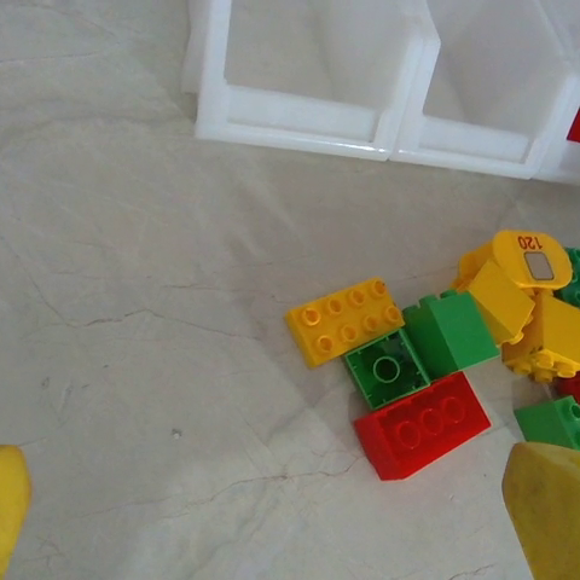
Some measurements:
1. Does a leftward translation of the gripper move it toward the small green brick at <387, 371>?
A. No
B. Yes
A
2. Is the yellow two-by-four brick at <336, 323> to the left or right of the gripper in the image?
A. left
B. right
B
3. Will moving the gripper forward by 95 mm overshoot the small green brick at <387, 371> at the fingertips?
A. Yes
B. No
B
